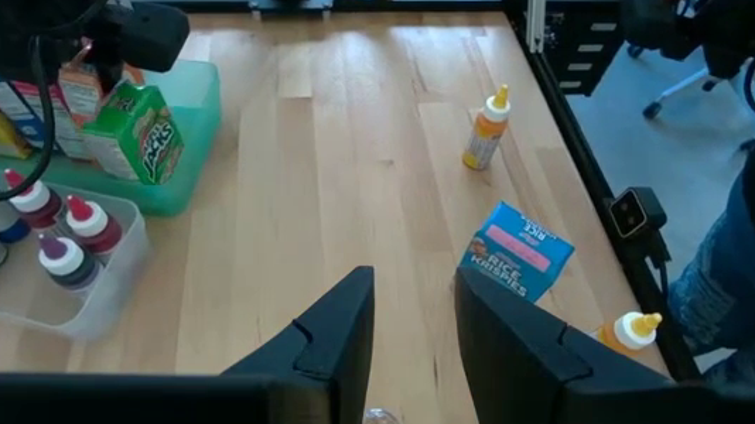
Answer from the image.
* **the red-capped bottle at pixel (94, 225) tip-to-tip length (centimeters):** 5.5
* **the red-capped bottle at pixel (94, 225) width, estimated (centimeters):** 3.2
